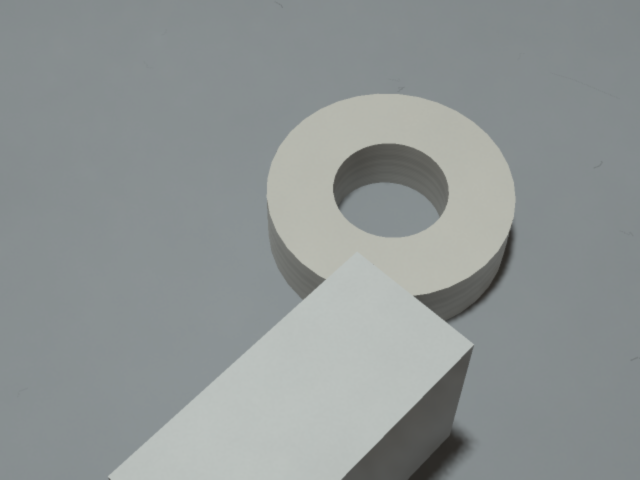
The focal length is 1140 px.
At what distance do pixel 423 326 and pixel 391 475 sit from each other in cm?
4.0

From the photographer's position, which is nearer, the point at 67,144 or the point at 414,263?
the point at 414,263

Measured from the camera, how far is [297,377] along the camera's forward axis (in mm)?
248

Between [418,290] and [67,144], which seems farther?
[67,144]

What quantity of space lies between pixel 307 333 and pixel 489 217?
3.10 inches

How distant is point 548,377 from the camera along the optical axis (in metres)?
0.305

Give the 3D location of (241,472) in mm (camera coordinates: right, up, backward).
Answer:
(-16, -48, -236)

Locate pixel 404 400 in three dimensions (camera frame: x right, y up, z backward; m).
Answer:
(0.018, -0.035, -0.246)

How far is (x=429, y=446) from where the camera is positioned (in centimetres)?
28.5

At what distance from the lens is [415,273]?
0.300 m

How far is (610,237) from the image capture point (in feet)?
1.082

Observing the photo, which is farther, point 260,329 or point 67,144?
point 67,144

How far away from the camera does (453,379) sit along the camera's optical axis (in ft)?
0.849

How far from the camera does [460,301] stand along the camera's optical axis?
30.9 centimetres

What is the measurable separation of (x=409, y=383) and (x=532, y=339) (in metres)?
0.074

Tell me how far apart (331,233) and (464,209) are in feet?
0.122

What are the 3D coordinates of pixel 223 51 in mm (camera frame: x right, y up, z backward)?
(-31, 61, -367)

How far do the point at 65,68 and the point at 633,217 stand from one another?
18.1 centimetres

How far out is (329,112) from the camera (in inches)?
12.96

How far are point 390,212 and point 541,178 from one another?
4.7 cm

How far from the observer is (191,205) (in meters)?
0.334
